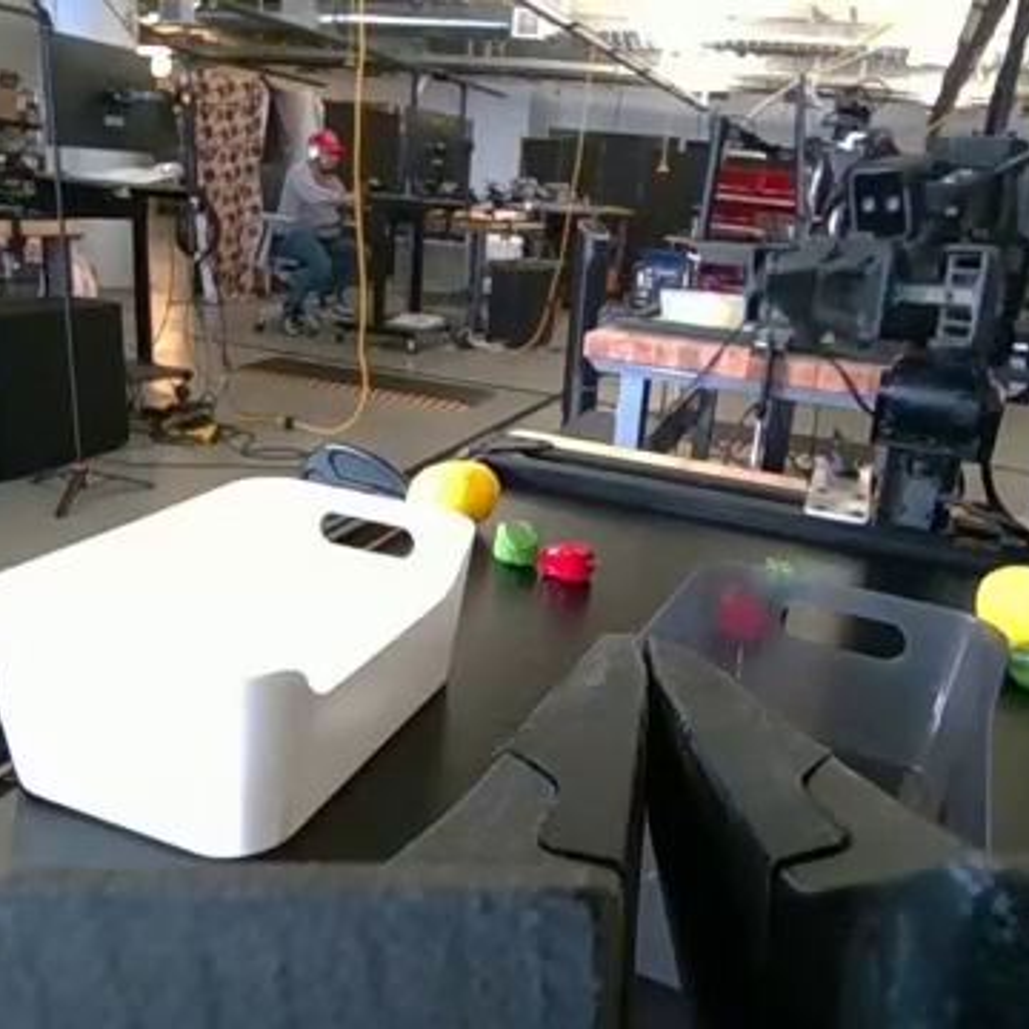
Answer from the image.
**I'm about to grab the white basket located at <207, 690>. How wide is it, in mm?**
195 mm

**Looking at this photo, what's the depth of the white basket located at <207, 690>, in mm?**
308 mm

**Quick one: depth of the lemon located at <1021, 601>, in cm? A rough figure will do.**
55 cm

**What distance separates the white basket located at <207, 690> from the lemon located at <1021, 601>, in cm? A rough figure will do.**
46 cm

